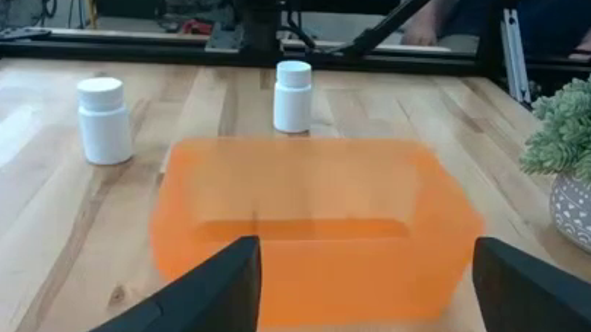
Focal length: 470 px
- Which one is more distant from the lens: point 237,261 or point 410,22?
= point 410,22
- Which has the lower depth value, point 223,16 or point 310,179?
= point 310,179
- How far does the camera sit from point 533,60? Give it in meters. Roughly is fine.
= 0.76
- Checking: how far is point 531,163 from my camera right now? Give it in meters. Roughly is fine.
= 0.36
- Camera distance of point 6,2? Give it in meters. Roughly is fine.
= 3.43
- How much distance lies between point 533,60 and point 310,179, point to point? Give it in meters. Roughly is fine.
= 0.58
